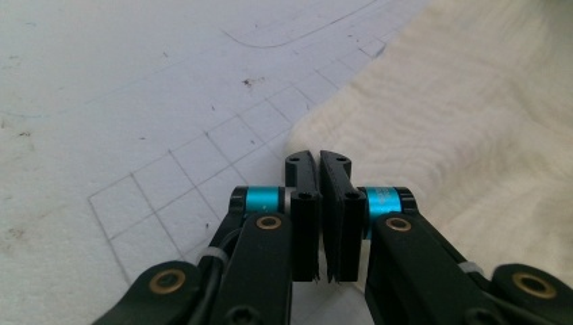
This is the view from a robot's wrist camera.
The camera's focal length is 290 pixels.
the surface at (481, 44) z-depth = 18 cm
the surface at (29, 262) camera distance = 11 cm
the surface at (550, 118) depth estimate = 16 cm
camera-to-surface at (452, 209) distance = 11 cm
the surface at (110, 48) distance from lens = 18 cm
